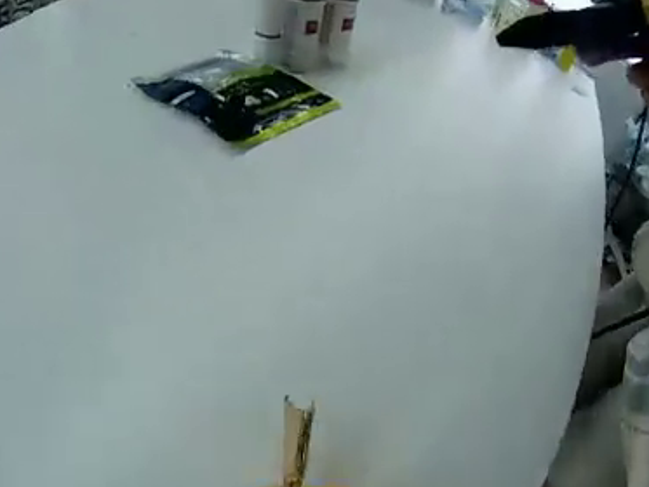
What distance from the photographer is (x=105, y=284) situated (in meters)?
0.164

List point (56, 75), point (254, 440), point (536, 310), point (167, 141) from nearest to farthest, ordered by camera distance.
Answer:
point (254, 440) → point (536, 310) → point (167, 141) → point (56, 75)

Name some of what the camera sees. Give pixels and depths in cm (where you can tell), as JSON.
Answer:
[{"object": "black-and-green sachet", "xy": [237, 98], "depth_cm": 28.4}, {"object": "white round table", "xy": [237, 265], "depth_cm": 18.7}, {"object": "gold foil sachet", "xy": [294, 439]}]

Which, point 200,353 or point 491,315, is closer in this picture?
point 200,353

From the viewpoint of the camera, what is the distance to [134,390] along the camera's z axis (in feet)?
0.445

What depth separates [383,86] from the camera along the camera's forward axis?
355mm

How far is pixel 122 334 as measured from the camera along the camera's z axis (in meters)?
0.150

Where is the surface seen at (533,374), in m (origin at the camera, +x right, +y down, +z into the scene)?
(0.127, 0.070, 0.184)

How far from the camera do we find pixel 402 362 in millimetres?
171

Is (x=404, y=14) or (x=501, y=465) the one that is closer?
(x=501, y=465)

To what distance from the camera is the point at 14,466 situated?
0.316 ft

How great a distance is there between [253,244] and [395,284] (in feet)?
0.265

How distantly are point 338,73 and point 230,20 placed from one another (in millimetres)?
209

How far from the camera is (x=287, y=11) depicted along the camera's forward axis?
11.42 inches

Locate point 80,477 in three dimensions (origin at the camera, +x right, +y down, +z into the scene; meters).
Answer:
(-0.102, 0.093, 0.105)

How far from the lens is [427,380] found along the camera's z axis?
168 mm

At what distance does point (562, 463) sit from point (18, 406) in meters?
0.292

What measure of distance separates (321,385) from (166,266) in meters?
0.099
